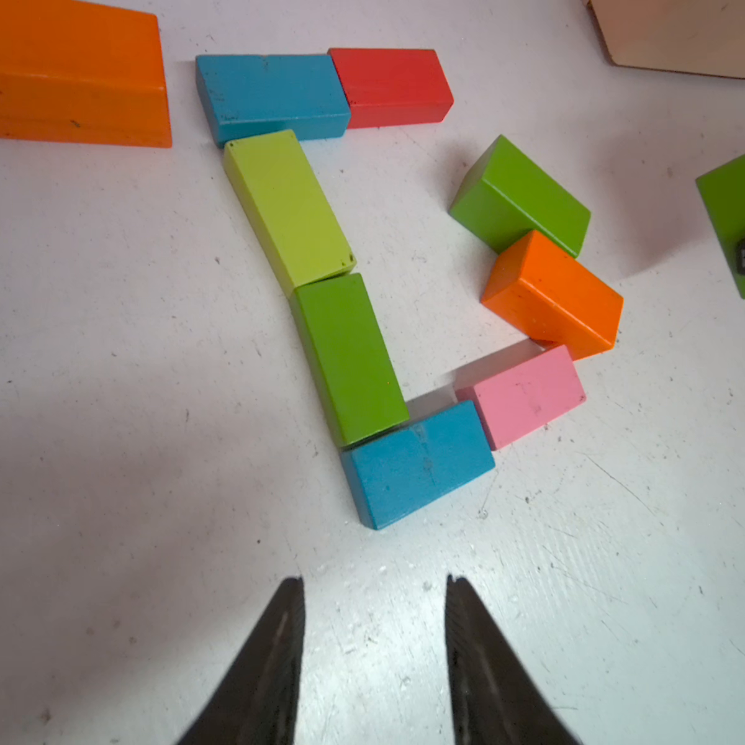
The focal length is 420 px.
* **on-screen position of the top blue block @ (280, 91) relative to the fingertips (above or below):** above
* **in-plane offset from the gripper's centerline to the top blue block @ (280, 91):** left: 1.5 inches / up: 4.1 inches
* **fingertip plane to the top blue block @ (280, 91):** 5.6 inches
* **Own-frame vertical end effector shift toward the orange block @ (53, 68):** up
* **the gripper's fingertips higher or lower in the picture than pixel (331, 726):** higher
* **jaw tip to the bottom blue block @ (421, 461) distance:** 2.9 inches
